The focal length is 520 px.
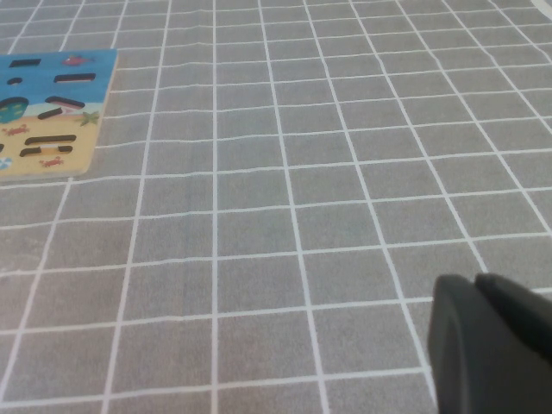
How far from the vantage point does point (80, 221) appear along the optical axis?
0.316 m

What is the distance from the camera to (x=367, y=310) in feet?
0.864

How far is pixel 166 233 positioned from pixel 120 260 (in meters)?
0.031

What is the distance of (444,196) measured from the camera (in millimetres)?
326

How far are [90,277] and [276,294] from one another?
101 mm

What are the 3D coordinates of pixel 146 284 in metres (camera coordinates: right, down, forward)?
(-0.066, 0.038, 0.279)

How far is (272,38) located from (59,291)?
324 millimetres

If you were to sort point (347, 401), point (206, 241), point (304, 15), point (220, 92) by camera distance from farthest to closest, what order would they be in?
1. point (304, 15)
2. point (220, 92)
3. point (206, 241)
4. point (347, 401)

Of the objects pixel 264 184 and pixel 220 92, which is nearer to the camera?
pixel 264 184

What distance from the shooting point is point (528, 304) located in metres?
0.097

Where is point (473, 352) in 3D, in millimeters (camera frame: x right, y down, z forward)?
(31, 21, 81)

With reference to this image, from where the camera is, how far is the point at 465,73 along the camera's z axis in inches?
17.27

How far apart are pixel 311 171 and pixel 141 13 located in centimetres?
31.4

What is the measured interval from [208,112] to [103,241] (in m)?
0.147

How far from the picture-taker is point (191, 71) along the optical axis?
17.83 inches

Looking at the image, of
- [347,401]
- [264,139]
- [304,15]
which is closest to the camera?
[347,401]

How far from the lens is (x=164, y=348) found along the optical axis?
250mm

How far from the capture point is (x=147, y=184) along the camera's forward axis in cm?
34.0

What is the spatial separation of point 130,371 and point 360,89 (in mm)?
287

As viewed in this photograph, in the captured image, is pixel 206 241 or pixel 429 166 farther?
pixel 429 166

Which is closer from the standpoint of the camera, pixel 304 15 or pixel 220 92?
pixel 220 92

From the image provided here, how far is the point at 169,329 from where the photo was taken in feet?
0.845

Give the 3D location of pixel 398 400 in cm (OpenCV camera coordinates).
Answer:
(5.6, 8.2, 22.8)
